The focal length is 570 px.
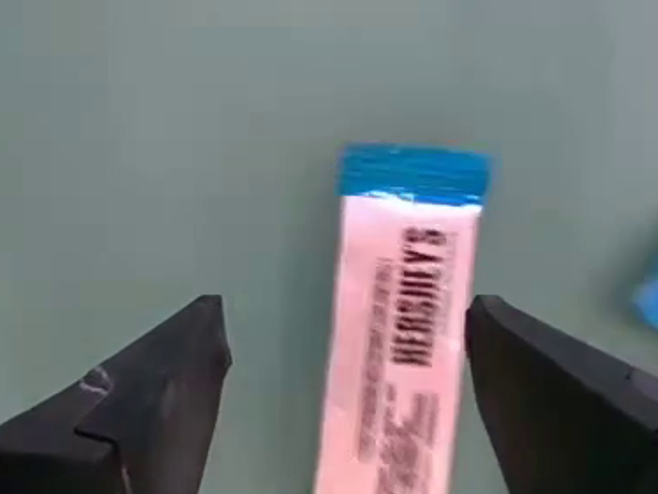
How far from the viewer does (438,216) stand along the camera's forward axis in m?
0.13

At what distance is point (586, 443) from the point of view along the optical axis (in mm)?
73

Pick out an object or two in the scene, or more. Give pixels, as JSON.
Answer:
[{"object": "blue-and-white bar", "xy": [397, 353]}]

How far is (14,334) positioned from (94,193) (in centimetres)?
4.0

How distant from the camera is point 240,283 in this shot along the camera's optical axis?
14.0 cm

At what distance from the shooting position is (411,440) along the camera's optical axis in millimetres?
129

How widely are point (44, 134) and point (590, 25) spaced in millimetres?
137

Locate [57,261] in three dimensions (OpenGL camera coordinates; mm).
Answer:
(-68, -4, -140)

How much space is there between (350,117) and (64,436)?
0.334 feet

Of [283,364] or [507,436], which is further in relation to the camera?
[283,364]

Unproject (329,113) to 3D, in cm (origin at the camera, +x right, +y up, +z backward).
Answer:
(0.0, 3.2, -14.0)

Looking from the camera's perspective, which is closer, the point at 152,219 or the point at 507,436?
the point at 507,436

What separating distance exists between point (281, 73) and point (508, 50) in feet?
0.18

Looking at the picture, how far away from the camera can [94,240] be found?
0.14m

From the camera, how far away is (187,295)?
14.0cm

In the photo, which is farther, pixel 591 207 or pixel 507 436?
pixel 591 207

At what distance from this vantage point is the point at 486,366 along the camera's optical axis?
9.9cm

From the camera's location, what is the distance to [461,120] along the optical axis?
0.459ft
